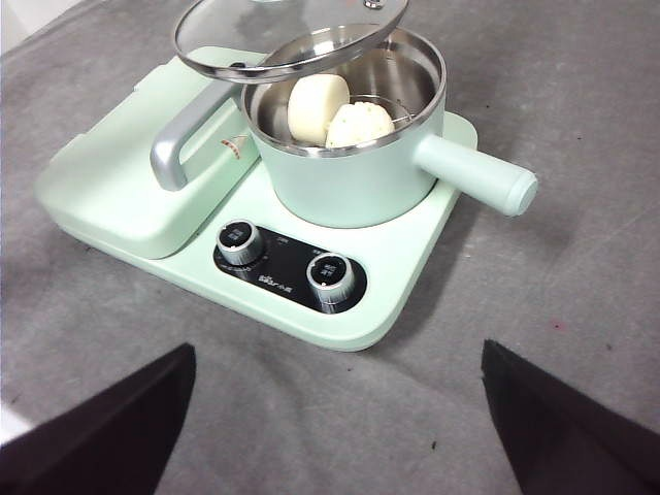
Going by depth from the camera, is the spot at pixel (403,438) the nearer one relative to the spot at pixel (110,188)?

Yep

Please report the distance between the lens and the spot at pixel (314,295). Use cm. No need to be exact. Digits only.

34

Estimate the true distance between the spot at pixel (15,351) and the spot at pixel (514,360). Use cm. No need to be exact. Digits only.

46

